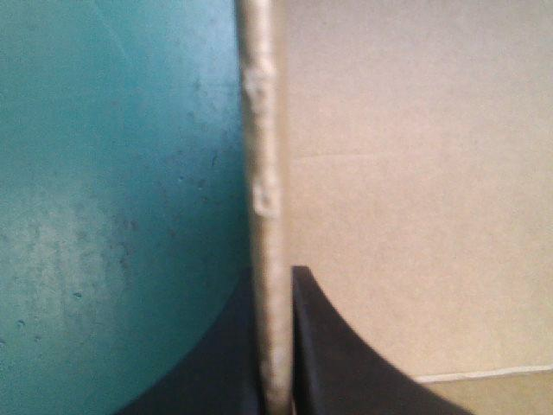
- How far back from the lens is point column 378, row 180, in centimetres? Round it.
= 20
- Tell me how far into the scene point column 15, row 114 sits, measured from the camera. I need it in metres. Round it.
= 0.19
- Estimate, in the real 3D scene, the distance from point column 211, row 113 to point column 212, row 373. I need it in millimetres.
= 145
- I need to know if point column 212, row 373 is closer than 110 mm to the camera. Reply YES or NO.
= YES
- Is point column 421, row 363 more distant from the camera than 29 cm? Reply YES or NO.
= NO
